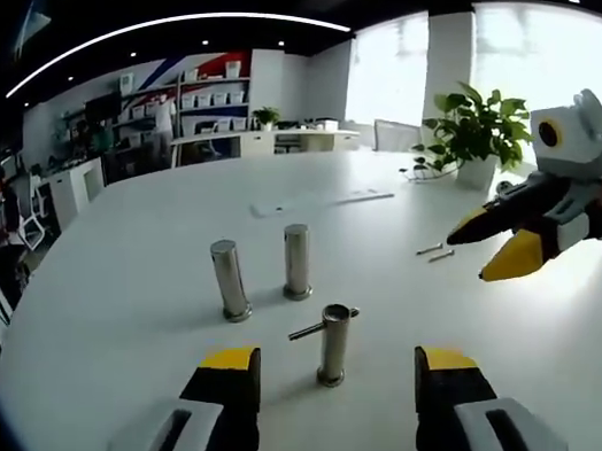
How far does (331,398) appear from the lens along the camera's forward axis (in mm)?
122

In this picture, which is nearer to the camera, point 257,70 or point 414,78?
point 414,78

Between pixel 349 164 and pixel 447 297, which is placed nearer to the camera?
pixel 447 297

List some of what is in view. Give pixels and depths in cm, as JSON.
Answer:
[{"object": "pinned pin", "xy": [332, 345], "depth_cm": 11.5}]

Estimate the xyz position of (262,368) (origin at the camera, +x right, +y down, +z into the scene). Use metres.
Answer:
(-0.029, 0.096, 0.144)

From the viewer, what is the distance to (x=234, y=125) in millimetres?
4749

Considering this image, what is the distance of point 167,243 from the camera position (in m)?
0.302

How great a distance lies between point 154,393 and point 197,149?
466.2cm

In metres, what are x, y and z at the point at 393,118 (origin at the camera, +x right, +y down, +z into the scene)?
(1.296, -1.588, 3.132)

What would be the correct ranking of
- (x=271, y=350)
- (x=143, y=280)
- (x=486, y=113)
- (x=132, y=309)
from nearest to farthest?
1. (x=271, y=350)
2. (x=132, y=309)
3. (x=143, y=280)
4. (x=486, y=113)

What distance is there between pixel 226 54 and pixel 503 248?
594.2 cm

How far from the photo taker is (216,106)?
4.454 m

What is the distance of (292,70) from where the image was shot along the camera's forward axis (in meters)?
4.816

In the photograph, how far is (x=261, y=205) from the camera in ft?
1.386

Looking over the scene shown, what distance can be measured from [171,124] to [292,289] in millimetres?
5293

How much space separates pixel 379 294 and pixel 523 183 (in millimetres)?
184

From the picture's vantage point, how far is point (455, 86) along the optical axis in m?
1.958

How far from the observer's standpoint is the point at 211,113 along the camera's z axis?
4497 mm
